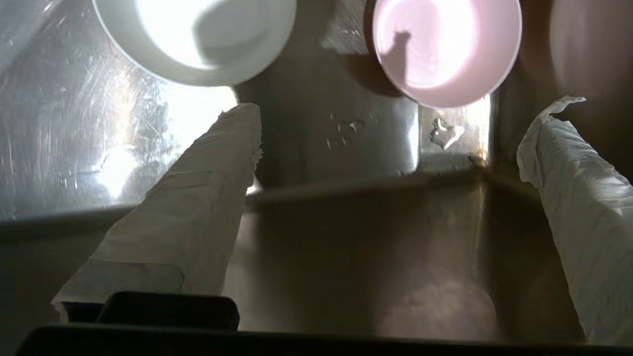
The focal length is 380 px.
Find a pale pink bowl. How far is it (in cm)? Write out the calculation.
Pixel: (448, 7)
Endpoints: (373, 25), (521, 25)
Span in the image = 521 - 373 = 148 px
Physical span: about 12.0 cm
Distance from the camera = focal length * physical span / span in the image = 380 * 12.0 / 148 = 30.8 cm
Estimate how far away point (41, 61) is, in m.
0.269
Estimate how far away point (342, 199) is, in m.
0.317
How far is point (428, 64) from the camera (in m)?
0.329
